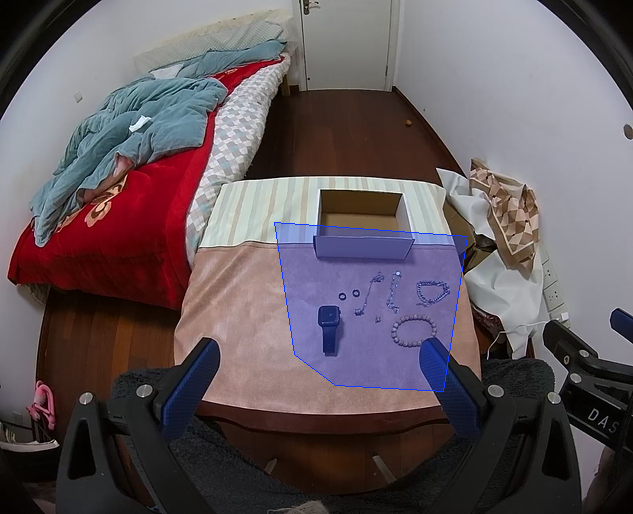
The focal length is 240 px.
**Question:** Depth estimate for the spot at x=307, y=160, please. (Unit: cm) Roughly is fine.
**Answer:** about 133 cm

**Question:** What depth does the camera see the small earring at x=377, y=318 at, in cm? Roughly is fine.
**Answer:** about 41 cm

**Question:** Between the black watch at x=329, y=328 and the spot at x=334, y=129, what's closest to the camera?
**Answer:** the black watch at x=329, y=328

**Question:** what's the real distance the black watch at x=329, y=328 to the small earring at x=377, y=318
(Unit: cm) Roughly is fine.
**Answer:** about 10 cm

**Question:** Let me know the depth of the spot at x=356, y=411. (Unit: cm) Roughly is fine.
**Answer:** about 34 cm

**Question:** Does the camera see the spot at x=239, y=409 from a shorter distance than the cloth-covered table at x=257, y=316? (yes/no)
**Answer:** yes

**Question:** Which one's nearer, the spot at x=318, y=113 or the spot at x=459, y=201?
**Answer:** the spot at x=459, y=201

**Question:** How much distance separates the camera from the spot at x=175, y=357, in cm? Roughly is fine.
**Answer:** about 38 cm

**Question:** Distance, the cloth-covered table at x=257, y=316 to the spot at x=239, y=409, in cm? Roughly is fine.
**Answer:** about 17 cm

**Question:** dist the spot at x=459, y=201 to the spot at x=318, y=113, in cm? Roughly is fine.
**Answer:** about 138 cm

